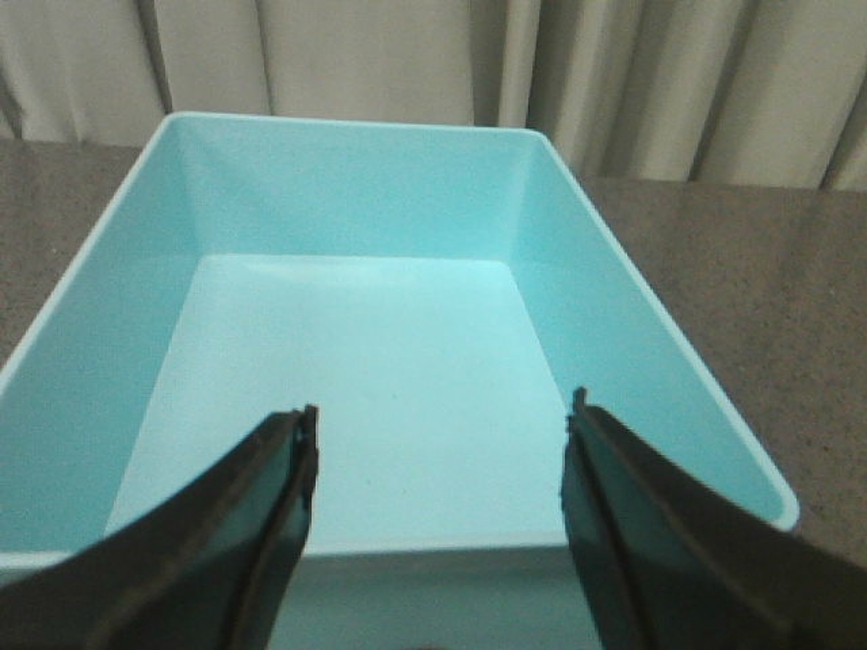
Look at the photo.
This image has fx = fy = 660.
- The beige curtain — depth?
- 63.2 centimeters
